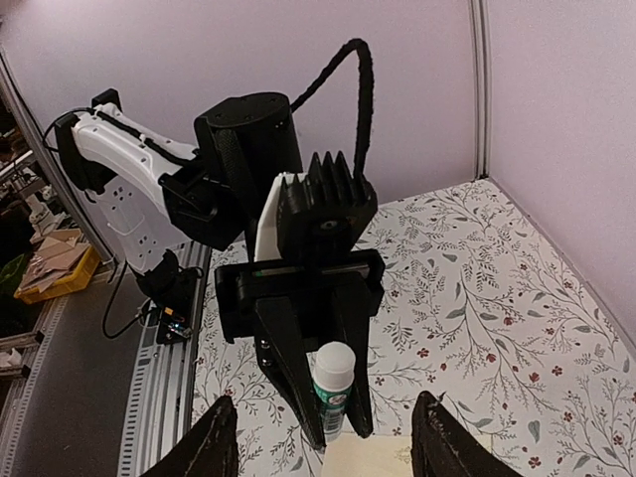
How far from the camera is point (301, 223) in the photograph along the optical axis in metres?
0.128

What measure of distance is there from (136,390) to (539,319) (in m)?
0.710

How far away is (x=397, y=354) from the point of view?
485 mm

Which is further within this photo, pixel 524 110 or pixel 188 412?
pixel 524 110

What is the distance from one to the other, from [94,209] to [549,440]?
39.92 inches

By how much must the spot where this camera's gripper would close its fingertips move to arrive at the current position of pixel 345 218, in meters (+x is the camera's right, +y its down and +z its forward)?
(0.009, -0.059, 0.037)

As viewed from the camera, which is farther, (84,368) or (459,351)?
(84,368)

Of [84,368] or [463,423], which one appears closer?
[463,423]

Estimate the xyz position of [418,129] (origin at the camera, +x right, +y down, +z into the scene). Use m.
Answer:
(0.231, -0.247, 0.735)

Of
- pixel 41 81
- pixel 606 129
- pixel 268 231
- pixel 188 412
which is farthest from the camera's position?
pixel 41 81

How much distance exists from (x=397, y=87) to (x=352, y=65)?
0.111 meters

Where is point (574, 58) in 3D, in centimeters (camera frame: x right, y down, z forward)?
(40.4, -28.1, 37.7)

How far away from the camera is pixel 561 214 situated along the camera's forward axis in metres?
0.537

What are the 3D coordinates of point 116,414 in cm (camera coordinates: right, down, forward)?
(-36.7, 32.3, 48.0)

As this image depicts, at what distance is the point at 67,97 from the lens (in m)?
0.549

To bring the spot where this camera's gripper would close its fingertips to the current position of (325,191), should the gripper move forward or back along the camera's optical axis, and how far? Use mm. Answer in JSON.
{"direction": "forward", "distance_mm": 25}

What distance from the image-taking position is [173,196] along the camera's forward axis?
0.276 m

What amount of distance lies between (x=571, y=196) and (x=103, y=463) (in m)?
0.951

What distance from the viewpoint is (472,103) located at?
2.322 ft

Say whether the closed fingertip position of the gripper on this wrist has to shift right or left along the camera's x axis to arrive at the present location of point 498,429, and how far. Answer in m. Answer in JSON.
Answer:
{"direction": "right", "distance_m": 0.235}

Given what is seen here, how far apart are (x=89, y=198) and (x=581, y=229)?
2.721ft

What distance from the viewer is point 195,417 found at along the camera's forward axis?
463 millimetres

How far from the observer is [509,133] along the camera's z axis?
0.646 metres

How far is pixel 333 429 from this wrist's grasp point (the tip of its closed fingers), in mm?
88

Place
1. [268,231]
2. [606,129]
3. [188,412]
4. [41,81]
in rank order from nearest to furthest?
[268,231], [606,129], [188,412], [41,81]

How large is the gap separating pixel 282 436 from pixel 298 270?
0.354m

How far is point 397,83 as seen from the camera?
2.172 feet
